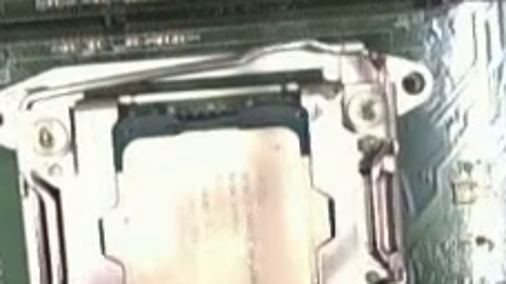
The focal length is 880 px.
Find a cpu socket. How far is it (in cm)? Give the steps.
Pixel: (214, 203)
Opposite edges: (28, 243), (401, 205)
Apparent size = √((401 − 28)² + (243 − 205)²) = 375 px
Physical size ≈ 8.4 cm
Distance = focal length × physical size ÷ apparent size = 880 × 8.4 ÷ 375 = 19.7 cm
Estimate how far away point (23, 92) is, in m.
0.20
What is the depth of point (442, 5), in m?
0.20
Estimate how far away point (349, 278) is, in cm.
19.6
